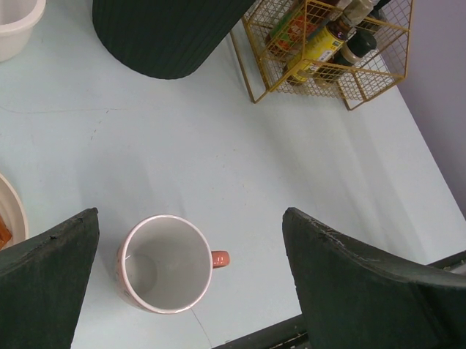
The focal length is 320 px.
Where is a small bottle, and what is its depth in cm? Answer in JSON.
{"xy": [324, 45], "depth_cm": 45.9}
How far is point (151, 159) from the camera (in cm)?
40.6
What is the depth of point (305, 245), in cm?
11.9
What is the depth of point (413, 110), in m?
0.79
